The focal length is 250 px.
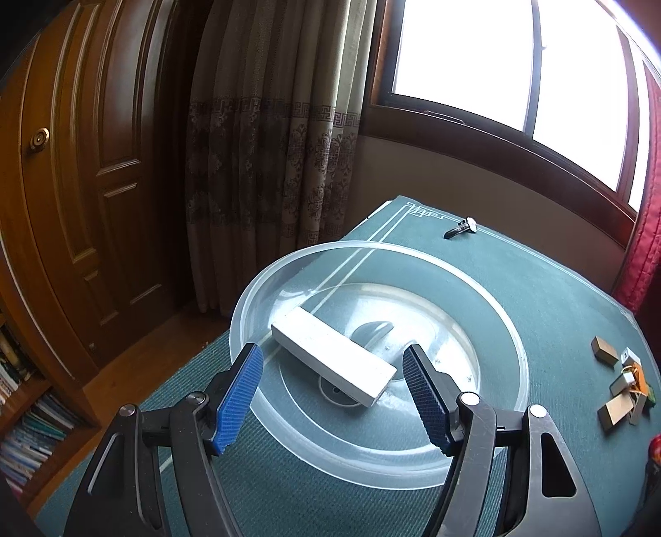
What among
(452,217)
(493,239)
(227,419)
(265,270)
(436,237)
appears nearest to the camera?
(227,419)

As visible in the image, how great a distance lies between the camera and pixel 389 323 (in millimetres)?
213

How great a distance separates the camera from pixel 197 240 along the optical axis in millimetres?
858

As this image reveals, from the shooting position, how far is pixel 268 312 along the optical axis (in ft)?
0.632

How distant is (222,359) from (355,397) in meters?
0.095

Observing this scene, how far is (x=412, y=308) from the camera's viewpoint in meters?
0.234

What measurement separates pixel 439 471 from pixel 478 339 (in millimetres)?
145

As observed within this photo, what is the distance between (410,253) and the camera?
25.2cm

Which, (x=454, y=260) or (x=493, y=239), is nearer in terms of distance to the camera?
(x=454, y=260)

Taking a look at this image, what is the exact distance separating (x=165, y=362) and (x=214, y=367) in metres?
0.975

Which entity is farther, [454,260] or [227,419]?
[454,260]

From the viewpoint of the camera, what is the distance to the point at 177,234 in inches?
36.18

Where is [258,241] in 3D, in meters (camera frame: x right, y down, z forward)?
(-0.260, -0.138, 0.888)

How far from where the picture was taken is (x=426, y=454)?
0.119m

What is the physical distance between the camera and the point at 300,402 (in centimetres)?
14.5

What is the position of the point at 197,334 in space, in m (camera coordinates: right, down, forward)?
(-0.590, 0.248, 1.003)

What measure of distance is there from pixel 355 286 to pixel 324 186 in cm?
56.5
